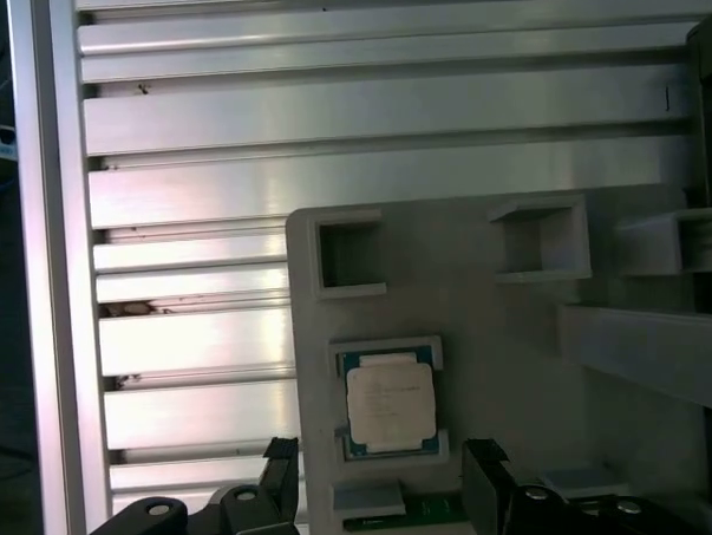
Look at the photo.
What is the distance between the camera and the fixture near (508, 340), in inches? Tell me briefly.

Measured from the camera, the fixture near (508, 340) is 9.7 inches away.

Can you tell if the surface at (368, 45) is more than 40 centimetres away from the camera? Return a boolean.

False

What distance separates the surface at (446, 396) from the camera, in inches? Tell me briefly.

The surface at (446, 396) lies at roughly 9.7 inches from the camera.

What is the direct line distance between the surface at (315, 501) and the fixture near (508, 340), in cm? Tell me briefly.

The distance separating the surface at (315, 501) and the fixture near (508, 340) is roughly 13.2 centimetres.

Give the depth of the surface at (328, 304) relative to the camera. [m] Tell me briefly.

Seen from the camera, the surface at (328, 304) lies at a depth of 0.245 metres.

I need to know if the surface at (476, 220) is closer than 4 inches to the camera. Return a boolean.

False

